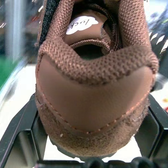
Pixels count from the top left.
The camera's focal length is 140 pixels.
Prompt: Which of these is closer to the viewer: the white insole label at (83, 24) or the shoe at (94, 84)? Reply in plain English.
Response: The closer one is the shoe.

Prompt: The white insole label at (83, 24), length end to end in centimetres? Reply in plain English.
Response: Maybe 1.7 centimeters.

